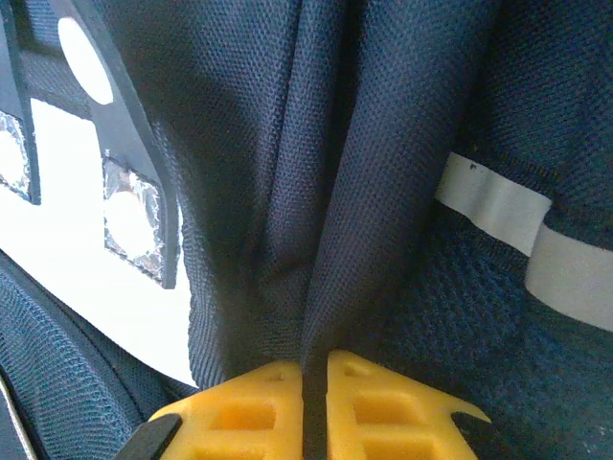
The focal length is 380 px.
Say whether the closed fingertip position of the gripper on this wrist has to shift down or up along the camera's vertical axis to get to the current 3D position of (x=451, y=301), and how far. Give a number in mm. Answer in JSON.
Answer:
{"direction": "up", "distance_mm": 20}

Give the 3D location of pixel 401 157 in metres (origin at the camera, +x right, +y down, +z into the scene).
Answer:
(0.016, -0.013, 0.065)

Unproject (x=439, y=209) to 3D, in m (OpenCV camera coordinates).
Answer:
(0.028, -0.005, 0.081)

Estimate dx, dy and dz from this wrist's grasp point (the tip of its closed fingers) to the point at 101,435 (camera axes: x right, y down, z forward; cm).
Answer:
(-6.5, 2.7, 2.1)

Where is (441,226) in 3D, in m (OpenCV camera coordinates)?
(0.029, -0.002, 0.081)

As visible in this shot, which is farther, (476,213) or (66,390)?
(66,390)

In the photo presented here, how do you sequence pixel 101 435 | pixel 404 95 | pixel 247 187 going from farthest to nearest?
pixel 101 435 > pixel 247 187 > pixel 404 95

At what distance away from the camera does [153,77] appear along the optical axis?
0.079m

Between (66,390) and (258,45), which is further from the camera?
(66,390)

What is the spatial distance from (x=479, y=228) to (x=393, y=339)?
1.23 inches

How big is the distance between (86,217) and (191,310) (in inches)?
1.63

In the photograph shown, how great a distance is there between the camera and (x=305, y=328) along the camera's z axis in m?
0.085

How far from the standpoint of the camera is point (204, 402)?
67mm

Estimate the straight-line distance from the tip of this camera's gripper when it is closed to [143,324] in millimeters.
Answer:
45

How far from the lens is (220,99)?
79mm

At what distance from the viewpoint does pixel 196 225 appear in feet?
0.254

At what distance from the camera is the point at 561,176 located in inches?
2.60

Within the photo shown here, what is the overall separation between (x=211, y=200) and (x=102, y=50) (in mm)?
35

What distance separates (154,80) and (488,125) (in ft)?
0.224

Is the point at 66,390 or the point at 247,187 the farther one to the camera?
the point at 66,390

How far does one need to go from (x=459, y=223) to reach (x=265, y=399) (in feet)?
0.172

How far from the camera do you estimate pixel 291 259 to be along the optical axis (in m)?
0.083

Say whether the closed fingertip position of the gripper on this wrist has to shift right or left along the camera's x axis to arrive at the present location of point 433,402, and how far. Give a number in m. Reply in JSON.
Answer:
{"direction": "right", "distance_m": 0.020}

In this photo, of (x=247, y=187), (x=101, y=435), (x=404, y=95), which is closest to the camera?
(x=404, y=95)

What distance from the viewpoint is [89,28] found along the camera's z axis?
0.231 feet

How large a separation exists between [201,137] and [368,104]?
0.037 m

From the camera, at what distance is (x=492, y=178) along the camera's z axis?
0.074 metres
